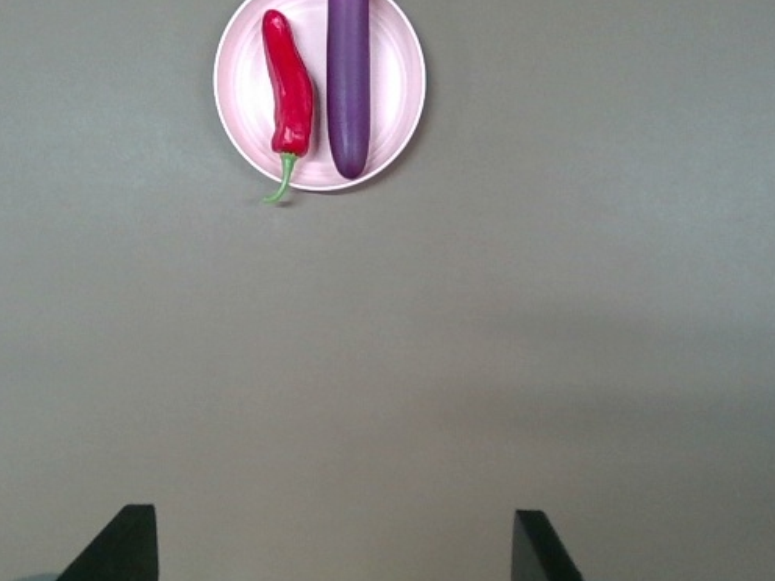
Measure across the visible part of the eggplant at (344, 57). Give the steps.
True size ≈ 3.7 cm
Opposite edges: (327, 57), (369, 57)
Apparent size = 369 - 327 = 42 px
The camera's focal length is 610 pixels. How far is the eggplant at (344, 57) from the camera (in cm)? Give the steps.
Depth = focal length · true size / apparent size = 610 · 3.7 / 42 = 53.7 cm
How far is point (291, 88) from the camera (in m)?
0.549
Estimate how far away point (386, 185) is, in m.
0.600
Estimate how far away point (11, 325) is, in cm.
62.6
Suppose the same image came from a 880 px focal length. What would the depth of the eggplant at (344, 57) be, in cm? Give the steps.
Depth = focal length · true size / apparent size = 880 · 3.7 / 42 = 77.5 cm
